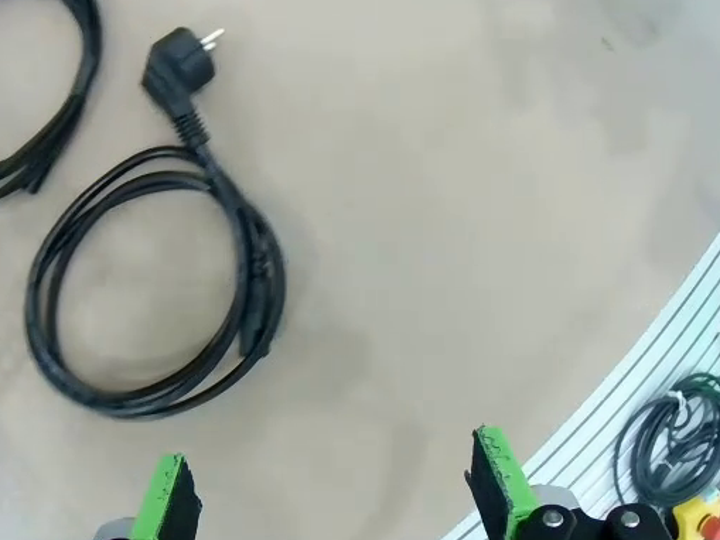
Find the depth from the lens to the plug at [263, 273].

Around 28 cm.

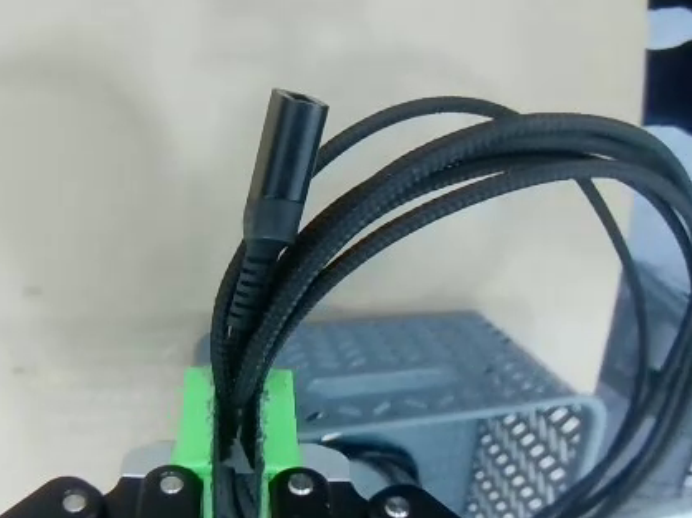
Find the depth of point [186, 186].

Around 33 cm.

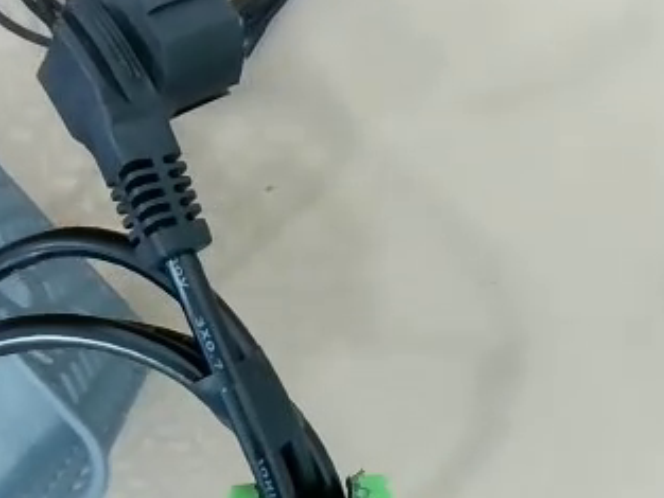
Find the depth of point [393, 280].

Around 37 cm.

